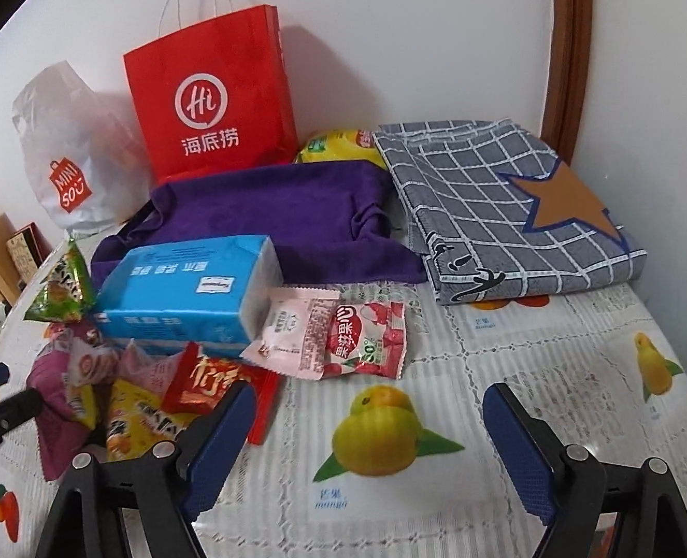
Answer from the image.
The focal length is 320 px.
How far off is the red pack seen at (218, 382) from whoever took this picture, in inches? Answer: Close to 7.4 inches.
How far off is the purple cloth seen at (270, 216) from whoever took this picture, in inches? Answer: Close to 14.9 inches.
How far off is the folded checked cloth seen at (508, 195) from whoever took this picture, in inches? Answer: Close to 13.6 inches.
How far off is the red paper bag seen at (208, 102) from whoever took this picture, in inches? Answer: Close to 14.5 inches.
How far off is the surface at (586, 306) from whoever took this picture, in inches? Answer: Close to 9.2 inches.
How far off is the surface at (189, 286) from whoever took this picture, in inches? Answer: Close to 8.2 inches.
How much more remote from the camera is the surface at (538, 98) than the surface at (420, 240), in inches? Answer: It's 6.0 inches deeper.
